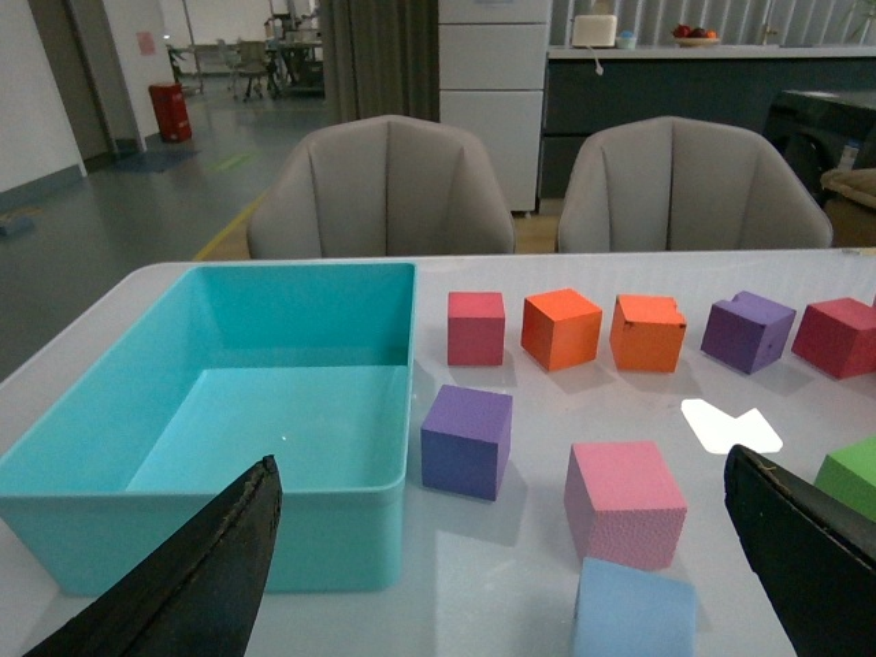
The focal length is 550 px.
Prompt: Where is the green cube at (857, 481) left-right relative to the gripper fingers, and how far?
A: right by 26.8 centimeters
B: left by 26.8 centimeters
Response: A: right by 26.8 centimeters

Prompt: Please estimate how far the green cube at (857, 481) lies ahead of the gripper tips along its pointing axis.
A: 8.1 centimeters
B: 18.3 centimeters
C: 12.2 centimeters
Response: B: 18.3 centimeters

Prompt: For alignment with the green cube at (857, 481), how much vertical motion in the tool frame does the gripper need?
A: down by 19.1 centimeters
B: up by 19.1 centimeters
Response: A: down by 19.1 centimeters

